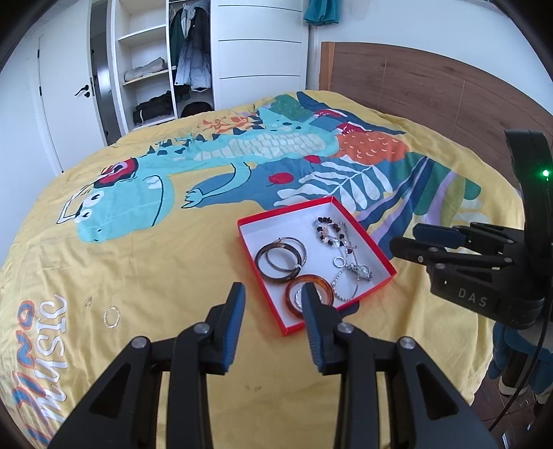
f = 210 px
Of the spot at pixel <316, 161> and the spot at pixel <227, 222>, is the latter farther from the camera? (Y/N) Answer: N.
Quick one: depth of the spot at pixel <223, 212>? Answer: Approximately 17.0 inches.
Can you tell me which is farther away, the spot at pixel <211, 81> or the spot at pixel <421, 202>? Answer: The spot at pixel <211, 81>.
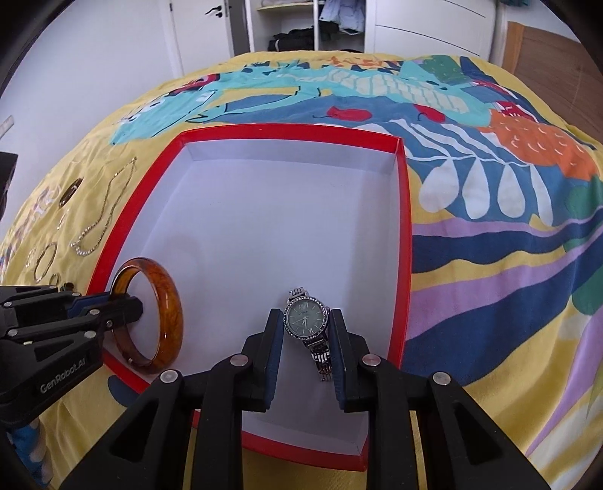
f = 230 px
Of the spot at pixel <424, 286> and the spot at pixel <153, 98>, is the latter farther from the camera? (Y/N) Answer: Y.
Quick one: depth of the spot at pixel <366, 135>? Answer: Approximately 6.2 inches.
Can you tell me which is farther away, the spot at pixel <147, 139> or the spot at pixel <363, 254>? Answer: The spot at pixel <147, 139>.
